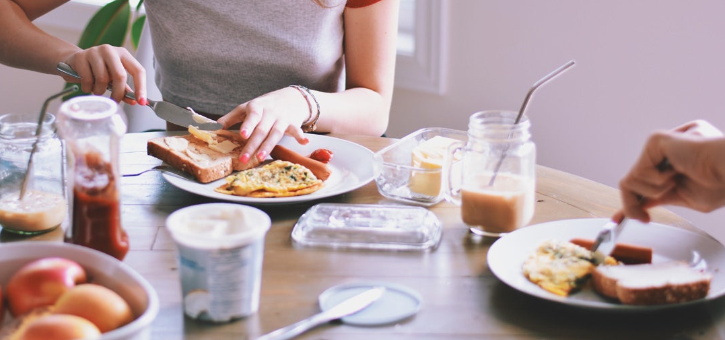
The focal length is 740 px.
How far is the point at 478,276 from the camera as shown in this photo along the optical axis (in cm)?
101

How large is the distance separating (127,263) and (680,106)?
165cm

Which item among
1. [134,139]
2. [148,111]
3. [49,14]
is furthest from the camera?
[49,14]

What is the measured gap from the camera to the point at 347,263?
3.40 ft

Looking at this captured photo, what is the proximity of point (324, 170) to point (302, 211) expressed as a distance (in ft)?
0.47

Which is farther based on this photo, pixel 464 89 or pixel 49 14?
pixel 49 14

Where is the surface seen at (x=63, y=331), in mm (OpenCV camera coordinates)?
(-278, 150, 678)

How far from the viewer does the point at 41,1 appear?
178 cm

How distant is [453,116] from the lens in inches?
102

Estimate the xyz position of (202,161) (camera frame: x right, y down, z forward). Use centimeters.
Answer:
(-29, -1, 135)

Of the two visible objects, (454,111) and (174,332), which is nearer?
(174,332)

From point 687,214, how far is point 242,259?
171cm

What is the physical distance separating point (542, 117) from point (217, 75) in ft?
3.57

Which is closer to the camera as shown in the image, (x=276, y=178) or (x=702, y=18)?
(x=276, y=178)

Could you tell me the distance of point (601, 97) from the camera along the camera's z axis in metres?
2.25

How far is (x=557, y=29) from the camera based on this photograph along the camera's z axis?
2284 millimetres

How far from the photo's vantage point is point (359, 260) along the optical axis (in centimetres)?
105

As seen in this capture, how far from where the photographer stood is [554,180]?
1.39 m

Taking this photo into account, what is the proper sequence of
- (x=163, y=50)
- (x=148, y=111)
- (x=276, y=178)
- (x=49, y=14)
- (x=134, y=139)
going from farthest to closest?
(x=49, y=14) → (x=148, y=111) → (x=163, y=50) → (x=134, y=139) → (x=276, y=178)

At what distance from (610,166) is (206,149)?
1.36 meters

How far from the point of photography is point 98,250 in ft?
3.19

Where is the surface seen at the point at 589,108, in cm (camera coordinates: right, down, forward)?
(69, -19, 228)

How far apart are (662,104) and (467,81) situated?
25.2 inches
